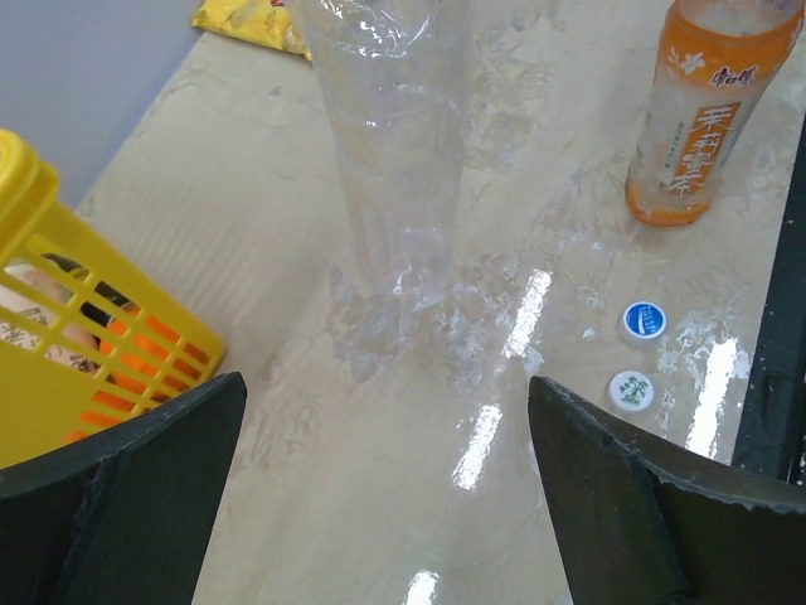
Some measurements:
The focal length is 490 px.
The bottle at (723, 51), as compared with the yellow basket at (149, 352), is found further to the right in the image.
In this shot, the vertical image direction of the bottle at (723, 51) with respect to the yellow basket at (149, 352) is up.
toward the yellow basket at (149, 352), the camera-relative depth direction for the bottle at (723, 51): farther
